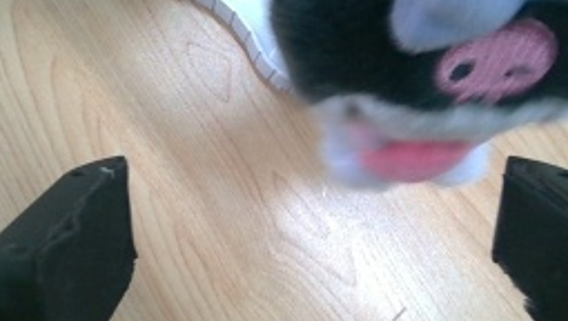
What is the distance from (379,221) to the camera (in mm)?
222

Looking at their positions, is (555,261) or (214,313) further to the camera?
(214,313)

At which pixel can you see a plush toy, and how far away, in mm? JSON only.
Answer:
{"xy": [455, 12], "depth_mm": 73}

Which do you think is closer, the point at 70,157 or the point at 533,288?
the point at 533,288

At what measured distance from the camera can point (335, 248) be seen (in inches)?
8.56

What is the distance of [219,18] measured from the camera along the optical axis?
21.5cm

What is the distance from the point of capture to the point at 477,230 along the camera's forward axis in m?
0.231

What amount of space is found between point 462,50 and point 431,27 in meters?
0.010

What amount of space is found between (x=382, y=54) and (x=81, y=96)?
15.7 cm

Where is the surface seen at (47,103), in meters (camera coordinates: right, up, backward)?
(-0.099, 0.024, -0.199)

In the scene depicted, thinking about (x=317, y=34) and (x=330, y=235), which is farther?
(x=330, y=235)

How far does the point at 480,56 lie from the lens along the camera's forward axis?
0.085 meters

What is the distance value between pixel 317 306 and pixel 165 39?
0.135 m

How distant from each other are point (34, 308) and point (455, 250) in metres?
0.200

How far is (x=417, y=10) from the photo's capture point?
0.075 metres

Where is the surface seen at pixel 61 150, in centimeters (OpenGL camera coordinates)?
(-9.3, 0.4, -19.9)

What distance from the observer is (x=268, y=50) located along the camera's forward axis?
0.677 feet

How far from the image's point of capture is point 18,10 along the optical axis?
0.200 meters
